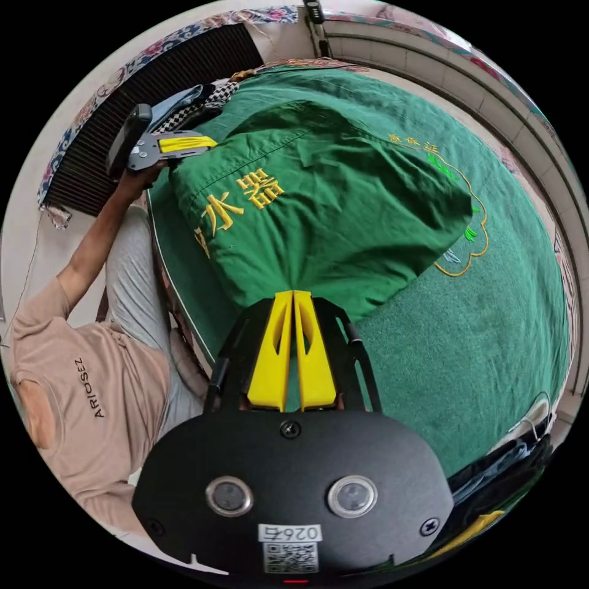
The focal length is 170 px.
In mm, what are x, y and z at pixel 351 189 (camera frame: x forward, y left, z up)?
(231, -84, 170)

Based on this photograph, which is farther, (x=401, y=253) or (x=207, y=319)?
(x=207, y=319)

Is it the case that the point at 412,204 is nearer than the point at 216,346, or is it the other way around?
the point at 412,204

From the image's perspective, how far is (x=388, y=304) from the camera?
260 mm

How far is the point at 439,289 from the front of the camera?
0.24 meters

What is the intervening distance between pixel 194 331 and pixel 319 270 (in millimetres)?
281

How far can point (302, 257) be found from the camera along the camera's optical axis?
26.3 cm

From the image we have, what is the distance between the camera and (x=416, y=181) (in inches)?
7.56

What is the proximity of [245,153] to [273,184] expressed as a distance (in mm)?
138

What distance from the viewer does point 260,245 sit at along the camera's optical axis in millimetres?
262

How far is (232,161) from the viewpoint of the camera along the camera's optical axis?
28.7cm

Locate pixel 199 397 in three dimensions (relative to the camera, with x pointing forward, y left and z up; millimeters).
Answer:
(520, 360, -362)

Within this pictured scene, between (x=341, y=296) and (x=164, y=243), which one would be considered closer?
(x=341, y=296)

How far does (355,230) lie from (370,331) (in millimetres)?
158

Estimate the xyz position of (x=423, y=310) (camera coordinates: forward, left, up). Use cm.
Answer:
(24.4, -21.0, -1.8)

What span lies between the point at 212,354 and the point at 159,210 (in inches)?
18.32

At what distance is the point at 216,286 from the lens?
317mm

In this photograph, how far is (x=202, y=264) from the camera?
1.079 ft

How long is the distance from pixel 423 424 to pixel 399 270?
28.4 centimetres

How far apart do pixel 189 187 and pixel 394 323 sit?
1.556ft

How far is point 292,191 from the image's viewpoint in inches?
10.14
